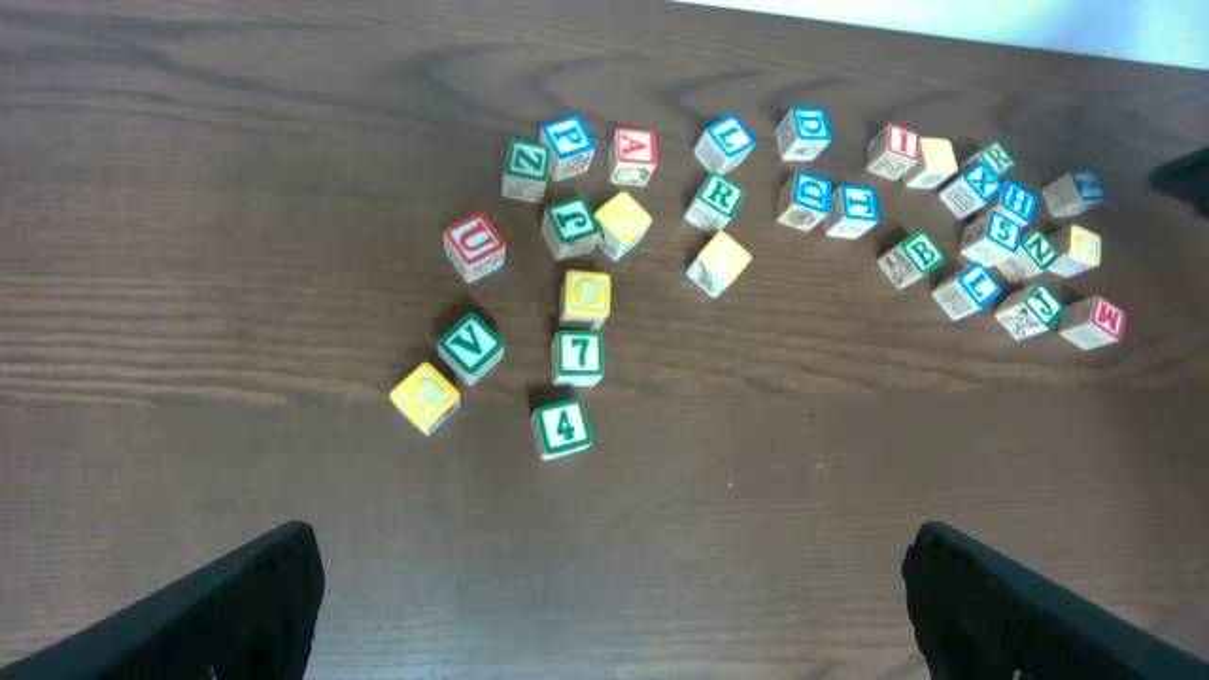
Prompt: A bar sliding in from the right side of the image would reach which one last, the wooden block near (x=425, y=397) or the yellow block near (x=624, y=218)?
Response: the wooden block

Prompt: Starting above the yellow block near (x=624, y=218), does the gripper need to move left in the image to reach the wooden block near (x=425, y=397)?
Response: yes

